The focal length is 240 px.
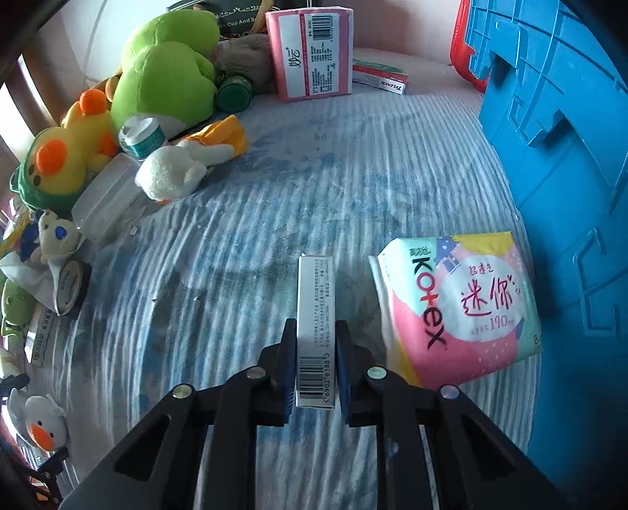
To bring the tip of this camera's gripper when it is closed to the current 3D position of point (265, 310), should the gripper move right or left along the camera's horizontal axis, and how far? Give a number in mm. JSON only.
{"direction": "left", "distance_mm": 29}

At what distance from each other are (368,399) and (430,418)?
0.075 feet

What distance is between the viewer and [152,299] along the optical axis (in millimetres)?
141

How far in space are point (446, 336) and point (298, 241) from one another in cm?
10.5

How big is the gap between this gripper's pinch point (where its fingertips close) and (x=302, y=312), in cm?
2.4

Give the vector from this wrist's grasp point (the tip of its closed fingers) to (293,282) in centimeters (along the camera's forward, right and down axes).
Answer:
(1.5, -1.3, -2.6)

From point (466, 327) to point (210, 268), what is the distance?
150 millimetres

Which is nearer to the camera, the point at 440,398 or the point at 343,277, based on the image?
the point at 440,398

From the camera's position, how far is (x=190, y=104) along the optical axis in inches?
7.15

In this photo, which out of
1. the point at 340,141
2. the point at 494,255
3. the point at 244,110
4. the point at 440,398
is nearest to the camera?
the point at 440,398

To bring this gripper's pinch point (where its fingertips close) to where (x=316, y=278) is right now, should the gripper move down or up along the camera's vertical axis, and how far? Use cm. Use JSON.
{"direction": "up", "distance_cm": 3.0}

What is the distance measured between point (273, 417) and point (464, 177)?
0.230m

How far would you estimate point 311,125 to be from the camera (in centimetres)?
20.9

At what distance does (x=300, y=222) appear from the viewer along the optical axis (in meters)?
0.161

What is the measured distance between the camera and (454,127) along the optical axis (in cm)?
21.4

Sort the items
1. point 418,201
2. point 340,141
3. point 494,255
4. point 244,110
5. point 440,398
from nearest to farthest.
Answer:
point 440,398, point 494,255, point 418,201, point 340,141, point 244,110

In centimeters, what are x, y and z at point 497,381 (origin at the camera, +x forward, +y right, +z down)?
(11.0, 12.1, 7.6)

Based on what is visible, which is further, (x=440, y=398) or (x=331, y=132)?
(x=331, y=132)

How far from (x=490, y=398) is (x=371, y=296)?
110mm

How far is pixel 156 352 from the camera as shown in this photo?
12.6cm

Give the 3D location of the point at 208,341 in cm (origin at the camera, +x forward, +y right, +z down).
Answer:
(13.0, -6.3, 4.5)

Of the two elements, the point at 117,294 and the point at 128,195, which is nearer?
the point at 117,294

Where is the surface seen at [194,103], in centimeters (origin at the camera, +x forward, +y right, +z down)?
(18.5, -12.3, -16.7)

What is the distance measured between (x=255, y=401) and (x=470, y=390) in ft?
0.419

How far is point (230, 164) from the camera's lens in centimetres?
18.8

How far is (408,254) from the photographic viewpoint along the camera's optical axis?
4.09 inches

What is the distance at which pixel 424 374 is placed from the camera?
0.285ft
